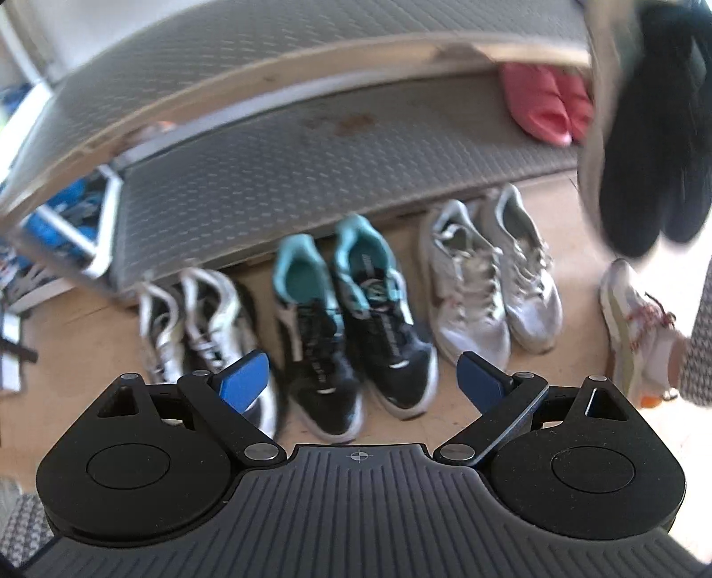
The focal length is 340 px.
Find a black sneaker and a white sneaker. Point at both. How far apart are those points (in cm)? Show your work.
Black sneaker: pixel (399, 362), depth ≈ 38.6 cm
White sneaker: pixel (461, 266), depth ≈ 41.2 cm
Gap in the image plane ≈ 14.1 cm
Depth gap = 41.2 - 38.6 = 2.6 cm
Total distance = √(gap in the image plane² + depth gap²) = √(14.1² + 2.6²) = 14.3 cm
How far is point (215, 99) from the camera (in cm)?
21.6
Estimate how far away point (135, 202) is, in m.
0.51
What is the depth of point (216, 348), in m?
0.37
